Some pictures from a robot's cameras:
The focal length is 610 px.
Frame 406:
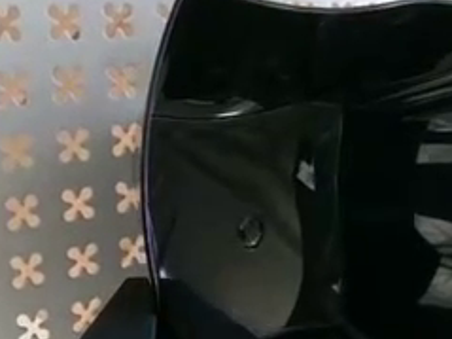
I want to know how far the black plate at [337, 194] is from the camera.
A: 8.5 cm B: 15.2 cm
B

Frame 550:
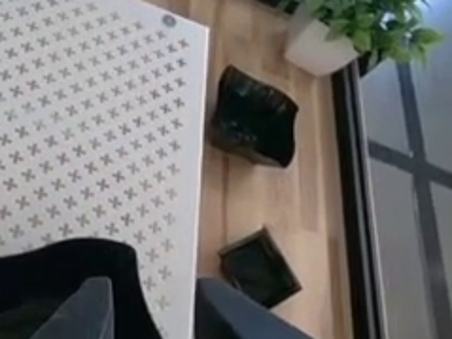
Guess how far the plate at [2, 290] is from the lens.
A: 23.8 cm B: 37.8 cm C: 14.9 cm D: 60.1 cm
A

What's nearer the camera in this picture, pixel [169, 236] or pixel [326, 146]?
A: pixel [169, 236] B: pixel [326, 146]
A

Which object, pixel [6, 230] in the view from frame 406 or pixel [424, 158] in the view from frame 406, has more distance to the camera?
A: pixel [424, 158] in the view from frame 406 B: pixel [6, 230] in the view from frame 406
A

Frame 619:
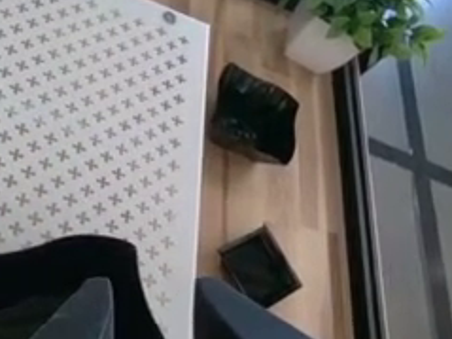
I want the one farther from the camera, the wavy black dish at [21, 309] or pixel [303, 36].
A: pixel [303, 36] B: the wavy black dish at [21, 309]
A

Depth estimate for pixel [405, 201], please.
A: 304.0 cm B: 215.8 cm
B

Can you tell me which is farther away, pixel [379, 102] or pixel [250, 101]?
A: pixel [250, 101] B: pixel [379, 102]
B

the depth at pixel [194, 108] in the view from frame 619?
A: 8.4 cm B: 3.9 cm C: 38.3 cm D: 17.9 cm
C

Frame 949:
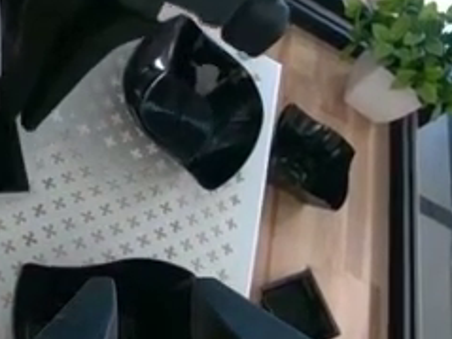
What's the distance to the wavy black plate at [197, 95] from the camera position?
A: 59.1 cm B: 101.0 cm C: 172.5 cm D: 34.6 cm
D

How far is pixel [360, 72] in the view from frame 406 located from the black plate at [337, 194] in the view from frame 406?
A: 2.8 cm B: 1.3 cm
A

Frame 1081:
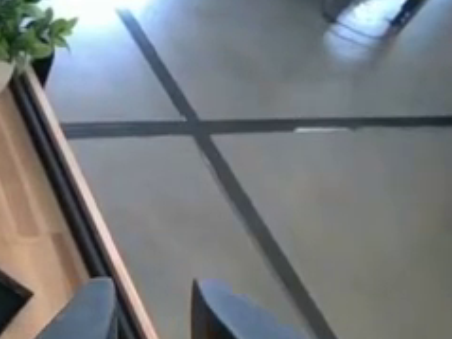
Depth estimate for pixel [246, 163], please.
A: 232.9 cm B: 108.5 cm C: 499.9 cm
A

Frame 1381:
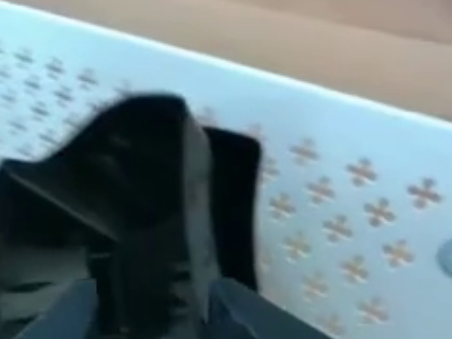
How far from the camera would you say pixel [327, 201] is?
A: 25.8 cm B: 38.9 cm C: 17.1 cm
C

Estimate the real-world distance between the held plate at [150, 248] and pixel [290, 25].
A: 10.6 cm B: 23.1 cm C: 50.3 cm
B

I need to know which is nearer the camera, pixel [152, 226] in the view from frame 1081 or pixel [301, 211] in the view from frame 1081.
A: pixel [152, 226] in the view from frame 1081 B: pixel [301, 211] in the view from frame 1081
A

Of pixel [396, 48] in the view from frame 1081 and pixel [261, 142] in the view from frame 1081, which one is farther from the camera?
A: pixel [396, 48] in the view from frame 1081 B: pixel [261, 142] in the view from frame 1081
A

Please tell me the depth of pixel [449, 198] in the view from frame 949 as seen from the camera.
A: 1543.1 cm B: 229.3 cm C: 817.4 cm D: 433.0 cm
B

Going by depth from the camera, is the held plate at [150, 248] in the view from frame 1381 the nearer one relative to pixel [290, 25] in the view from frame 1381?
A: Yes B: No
A

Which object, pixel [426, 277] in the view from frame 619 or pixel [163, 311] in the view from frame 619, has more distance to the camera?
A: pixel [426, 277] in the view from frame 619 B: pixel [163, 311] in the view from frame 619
A

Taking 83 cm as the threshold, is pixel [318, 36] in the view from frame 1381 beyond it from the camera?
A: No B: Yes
A

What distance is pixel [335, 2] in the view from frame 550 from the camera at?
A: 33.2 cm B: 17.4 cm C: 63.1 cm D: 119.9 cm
C

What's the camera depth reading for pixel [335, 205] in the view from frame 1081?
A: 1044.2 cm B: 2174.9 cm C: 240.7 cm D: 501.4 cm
C

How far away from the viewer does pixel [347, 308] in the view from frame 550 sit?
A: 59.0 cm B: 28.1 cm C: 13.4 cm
A

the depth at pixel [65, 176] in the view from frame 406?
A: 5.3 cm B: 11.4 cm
B

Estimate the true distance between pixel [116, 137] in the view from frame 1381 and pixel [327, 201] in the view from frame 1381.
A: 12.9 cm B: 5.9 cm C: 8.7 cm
B

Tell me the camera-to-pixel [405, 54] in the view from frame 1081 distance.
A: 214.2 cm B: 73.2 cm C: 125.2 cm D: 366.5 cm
D

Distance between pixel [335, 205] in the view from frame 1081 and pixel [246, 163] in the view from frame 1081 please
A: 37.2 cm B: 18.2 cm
A

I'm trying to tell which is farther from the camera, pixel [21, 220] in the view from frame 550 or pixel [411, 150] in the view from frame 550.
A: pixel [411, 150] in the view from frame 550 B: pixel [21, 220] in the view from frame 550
A

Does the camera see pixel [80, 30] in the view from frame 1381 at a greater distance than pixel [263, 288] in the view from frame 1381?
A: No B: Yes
B

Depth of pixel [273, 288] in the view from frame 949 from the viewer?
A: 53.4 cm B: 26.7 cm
A

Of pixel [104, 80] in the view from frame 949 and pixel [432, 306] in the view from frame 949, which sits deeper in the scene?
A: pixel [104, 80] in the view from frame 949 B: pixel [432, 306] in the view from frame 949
B

